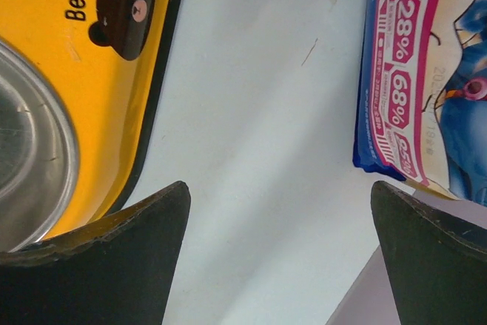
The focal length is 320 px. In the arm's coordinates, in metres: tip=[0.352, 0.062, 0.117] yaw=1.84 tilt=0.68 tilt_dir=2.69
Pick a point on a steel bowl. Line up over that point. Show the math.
Steel bowl: pixel (21, 154)
Spot straight below the gripper: (209, 121)
Offset right in the picture ≈ -0.116 m
Offset up in the picture ≈ 0.002 m
Picture right, in the arm's axes = (cos(yaw), sin(yaw)) = (cos(1.84), sin(1.84)) = (-0.266, 0.964)
Picture up, in the arm's axes = (-sin(yaw), cos(yaw)) = (-0.964, -0.266)
Move = offset right × picture right + offset up × picture up = -0.116 × (-0.266, 0.964) + 0.002 × (-0.964, -0.266) = (0.029, -0.112) m
New position = tip + move = (0.352, 0.062) + (0.029, -0.112) = (0.381, -0.050) m
Distance to move = √(0.029² + (-0.112)²) = 0.116 m
Lined up before the move (within 0.02 m)? 0.116 ≥ 0.02, so no
